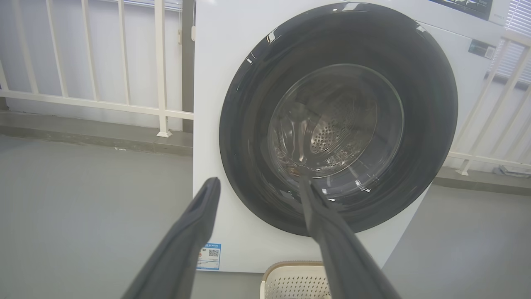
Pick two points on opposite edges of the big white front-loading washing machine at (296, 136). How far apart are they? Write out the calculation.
True size ≈ 52.9 cm
Edges: (194, 136), (453, 136)
Size in pixels = 453 - 194 = 259 px
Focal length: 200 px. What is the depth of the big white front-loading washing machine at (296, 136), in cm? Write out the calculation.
Distance = focal length * true size / size in pixels = 200 * 52.9 / 259 = 40.8 cm
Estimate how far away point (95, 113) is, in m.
1.326
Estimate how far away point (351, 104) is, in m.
0.441
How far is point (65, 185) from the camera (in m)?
0.852
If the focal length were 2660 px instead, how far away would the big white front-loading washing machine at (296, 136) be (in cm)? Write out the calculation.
Distance = focal length * true size / size in pixels = 2660 * 52.9 / 259 = 543.3 cm
